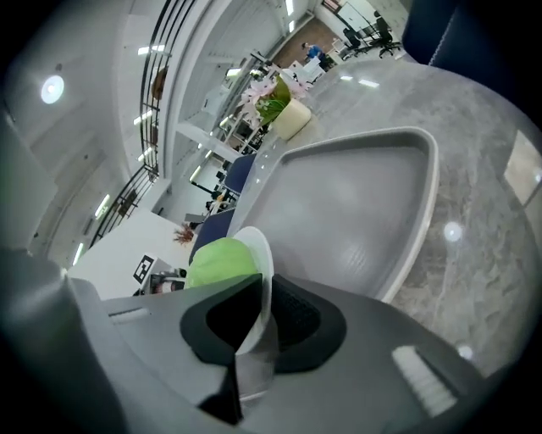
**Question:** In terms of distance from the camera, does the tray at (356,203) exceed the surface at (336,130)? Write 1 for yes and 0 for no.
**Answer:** 0

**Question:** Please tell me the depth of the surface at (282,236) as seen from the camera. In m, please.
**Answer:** 0.180 meters

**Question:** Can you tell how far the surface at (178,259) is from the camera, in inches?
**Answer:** 87.0 inches

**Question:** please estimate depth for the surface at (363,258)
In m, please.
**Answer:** 0.083 meters

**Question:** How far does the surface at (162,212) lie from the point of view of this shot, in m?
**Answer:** 3.936 meters

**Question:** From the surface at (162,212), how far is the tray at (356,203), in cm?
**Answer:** 550.2 centimeters

